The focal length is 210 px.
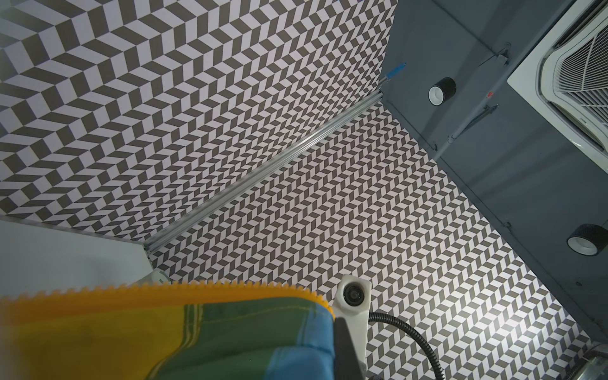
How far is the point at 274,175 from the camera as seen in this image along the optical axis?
2.403 feet

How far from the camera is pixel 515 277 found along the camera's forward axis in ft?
1.996

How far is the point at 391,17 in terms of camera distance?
562mm

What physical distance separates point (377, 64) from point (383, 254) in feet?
1.842

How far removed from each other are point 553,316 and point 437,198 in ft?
1.378

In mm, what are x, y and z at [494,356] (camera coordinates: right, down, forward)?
(442, 369, 560)

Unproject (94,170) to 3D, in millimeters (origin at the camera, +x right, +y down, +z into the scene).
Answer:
(-447, -65, 412)

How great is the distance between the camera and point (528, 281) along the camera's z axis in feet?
1.983

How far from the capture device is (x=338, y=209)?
0.685m

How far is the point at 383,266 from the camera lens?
63.3cm

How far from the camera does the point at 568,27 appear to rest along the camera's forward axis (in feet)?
3.201

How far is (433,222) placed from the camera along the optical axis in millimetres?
657

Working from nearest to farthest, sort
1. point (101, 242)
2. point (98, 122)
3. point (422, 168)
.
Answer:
point (98, 122)
point (101, 242)
point (422, 168)

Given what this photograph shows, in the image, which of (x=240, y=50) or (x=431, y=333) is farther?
(x=431, y=333)

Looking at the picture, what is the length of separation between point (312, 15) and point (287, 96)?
0.555 ft

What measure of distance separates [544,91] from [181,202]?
5.590 feet

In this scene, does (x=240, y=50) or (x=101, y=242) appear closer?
(x=240, y=50)

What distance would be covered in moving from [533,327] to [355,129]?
0.752 meters

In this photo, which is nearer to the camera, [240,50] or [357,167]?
[240,50]

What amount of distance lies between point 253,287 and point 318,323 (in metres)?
0.027

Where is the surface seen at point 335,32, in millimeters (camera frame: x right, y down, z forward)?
(24, -380, 495)

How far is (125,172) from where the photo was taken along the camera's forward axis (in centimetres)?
45.1

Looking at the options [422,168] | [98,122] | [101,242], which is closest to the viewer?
[98,122]
